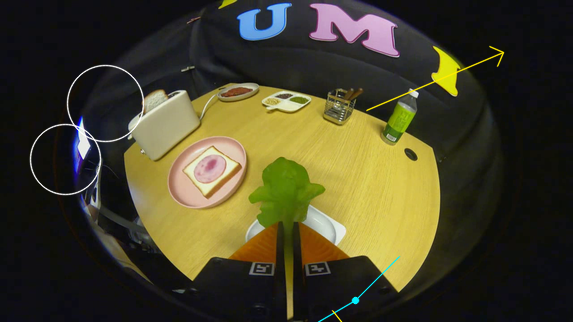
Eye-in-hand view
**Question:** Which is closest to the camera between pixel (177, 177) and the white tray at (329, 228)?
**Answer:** white tray at (329, 228)

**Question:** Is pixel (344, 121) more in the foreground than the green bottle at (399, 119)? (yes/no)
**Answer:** No.

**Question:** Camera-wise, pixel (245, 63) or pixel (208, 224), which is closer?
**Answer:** pixel (208, 224)

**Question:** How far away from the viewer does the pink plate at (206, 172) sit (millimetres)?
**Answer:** 265

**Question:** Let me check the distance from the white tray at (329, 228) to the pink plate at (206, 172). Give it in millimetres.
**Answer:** 265

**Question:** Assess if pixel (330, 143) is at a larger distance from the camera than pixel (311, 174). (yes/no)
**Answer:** Yes.

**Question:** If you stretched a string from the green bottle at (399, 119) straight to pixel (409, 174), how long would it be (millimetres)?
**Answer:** 176

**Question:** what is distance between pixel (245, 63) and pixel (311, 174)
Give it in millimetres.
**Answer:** 788

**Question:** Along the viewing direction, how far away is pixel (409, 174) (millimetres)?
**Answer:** 307

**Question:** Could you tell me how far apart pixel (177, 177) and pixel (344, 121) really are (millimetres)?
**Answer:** 500

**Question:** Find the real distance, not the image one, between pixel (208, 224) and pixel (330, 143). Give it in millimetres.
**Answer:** 358

